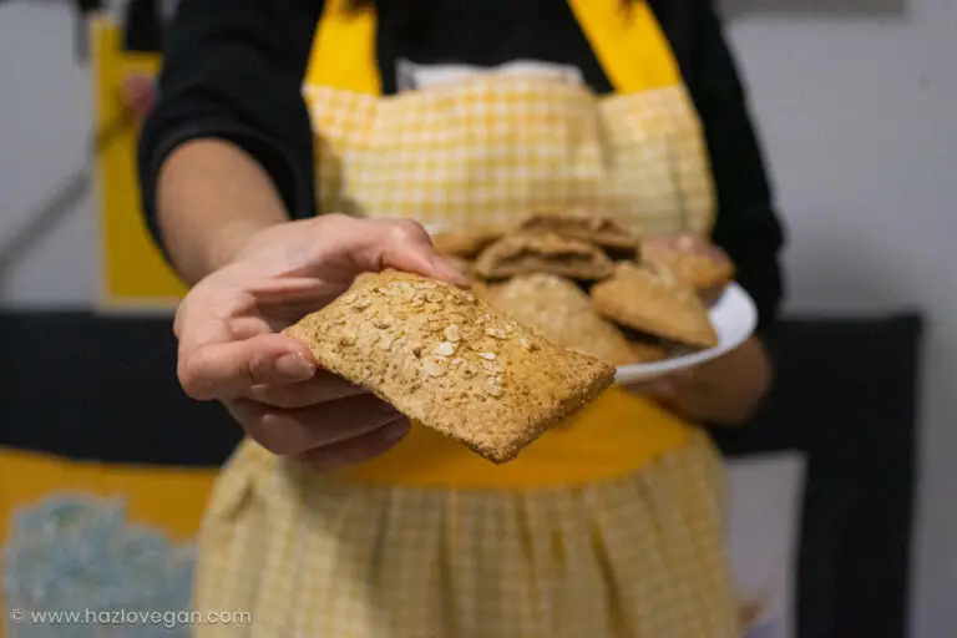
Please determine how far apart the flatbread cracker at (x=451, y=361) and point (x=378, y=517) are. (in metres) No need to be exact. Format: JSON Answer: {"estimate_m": 0.16}
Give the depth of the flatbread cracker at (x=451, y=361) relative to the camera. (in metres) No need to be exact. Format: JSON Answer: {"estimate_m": 0.44}
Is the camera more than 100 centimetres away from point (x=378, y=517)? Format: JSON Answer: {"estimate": false}
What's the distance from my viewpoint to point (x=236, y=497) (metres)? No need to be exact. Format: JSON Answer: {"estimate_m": 0.61}
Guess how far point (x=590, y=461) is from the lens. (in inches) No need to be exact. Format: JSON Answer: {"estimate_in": 23}
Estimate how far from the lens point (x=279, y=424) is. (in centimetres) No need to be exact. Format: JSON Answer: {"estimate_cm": 51}
